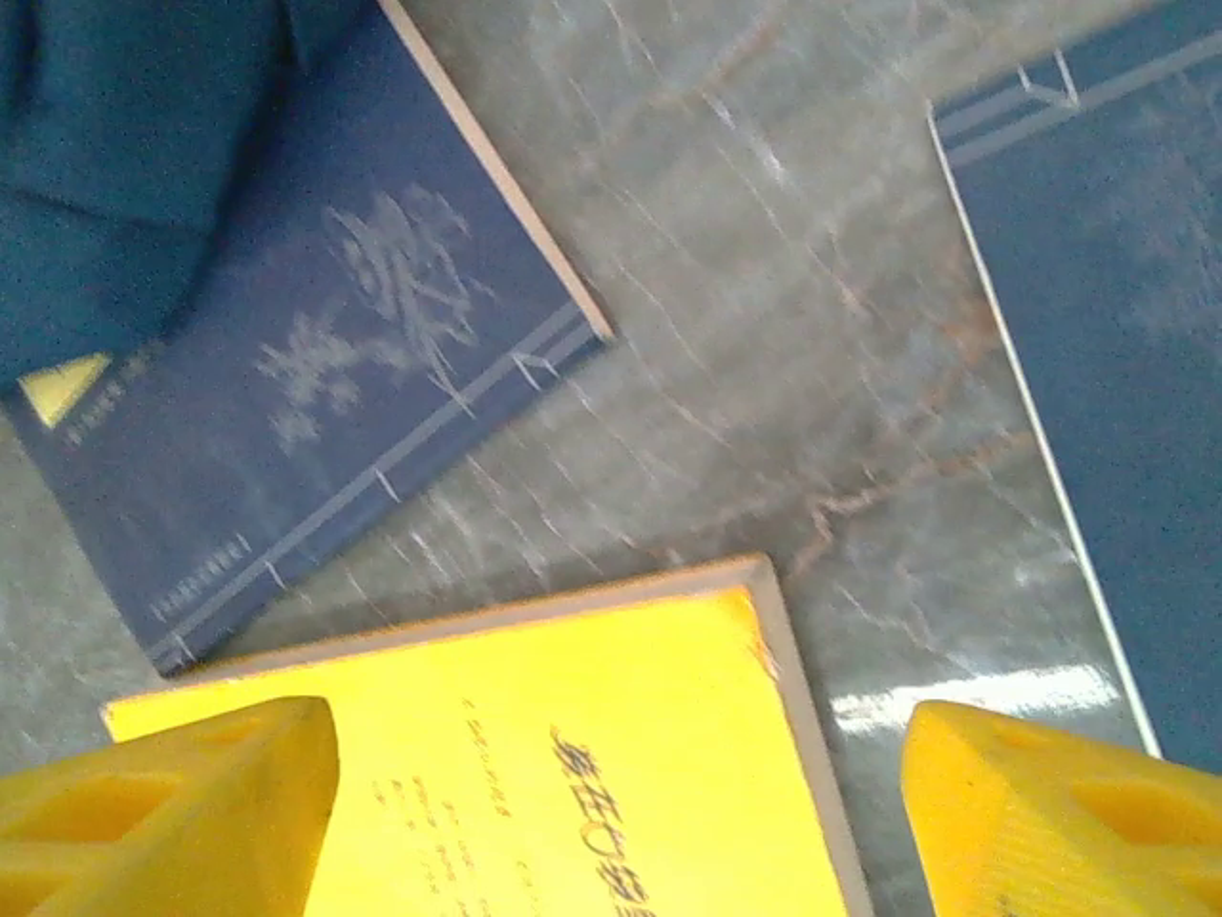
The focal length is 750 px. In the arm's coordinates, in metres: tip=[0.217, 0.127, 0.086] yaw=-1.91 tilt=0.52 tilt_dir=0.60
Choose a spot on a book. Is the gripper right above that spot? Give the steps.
Book: at (388, 304)
Where the gripper would land: (744, 591)
Gap right in the picture ≈ -0.089 m
Gap up in the picture ≈ 0.057 m
Picture right, in the arm's axes = (cos(yaw), sin(yaw)) = (cos(-1.91), sin(-1.91)) = (-0.333, -0.943)
Picture up, in the arm's axes = (-sin(yaw), cos(yaw)) = (0.943, -0.333)
Move = gap right * picture right + gap up * picture up = -0.089 * (-0.333, -0.943) + 0.057 * (0.943, -0.333) = (0.083, 0.065) m
Goal = tip + move = (0.217, 0.127) + (0.083, 0.065) = (0.300, 0.192) m
Length of the move = sqrt(0.083^2 + 0.065^2) = 0.105 m
Lined up (within 0.02 m)? 0.105 >= 0.02, so no
